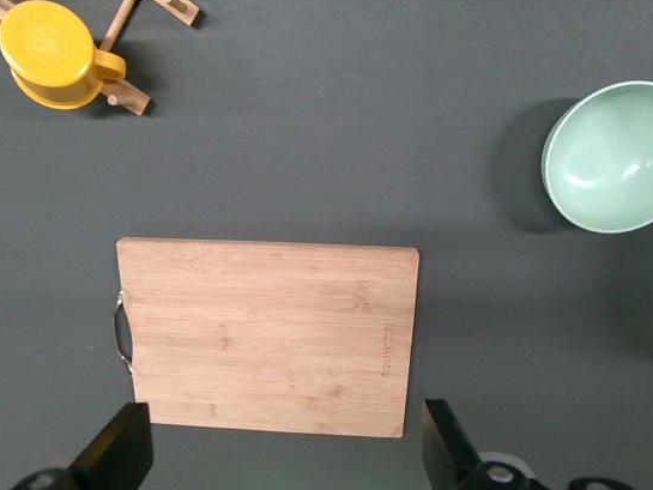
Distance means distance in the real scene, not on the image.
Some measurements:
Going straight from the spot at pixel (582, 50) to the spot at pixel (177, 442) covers 636 mm.
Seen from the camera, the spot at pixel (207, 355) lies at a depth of 540 mm.
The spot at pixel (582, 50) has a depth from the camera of 444 mm.
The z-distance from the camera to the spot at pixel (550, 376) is 539 mm.
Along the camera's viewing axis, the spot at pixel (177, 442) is 590 mm out.
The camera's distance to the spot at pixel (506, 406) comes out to 553 mm.
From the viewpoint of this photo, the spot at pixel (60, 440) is 598 mm away.
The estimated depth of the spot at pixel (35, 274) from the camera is 534 mm.
